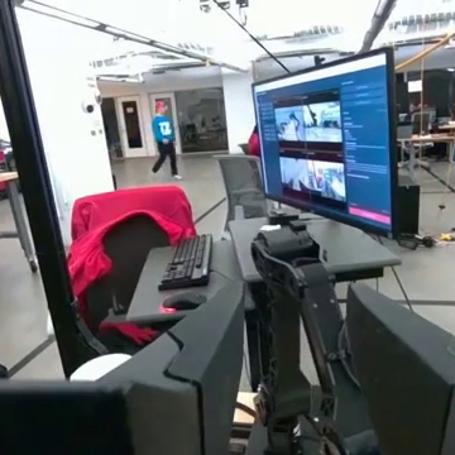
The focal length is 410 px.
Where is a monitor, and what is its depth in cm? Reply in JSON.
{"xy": [325, 106], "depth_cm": 108.1}
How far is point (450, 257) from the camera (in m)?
3.591
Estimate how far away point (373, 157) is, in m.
0.957
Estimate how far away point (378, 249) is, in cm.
122.8
